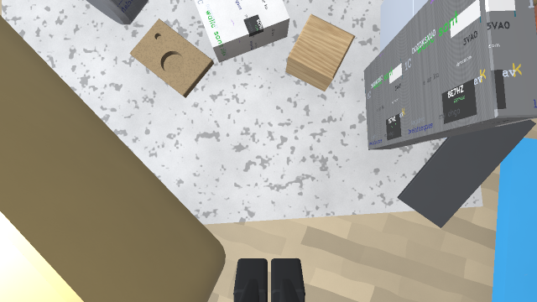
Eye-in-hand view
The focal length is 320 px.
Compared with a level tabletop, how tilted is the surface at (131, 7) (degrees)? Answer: approx. 88°
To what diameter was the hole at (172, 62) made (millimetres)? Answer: approx. 22 mm
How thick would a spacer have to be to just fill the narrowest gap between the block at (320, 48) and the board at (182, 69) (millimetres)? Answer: approx. 70 mm
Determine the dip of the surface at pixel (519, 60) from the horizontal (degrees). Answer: approx. 0°
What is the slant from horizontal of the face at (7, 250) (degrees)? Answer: approx. 0°
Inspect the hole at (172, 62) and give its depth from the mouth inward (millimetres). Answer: approx. 9 mm
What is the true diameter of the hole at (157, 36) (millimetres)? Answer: approx. 6 mm
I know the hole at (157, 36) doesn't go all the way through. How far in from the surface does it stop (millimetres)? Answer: approx. 6 mm
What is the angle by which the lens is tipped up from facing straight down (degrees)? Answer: approx. 4°
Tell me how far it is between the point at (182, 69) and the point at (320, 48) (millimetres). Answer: approx. 129 mm
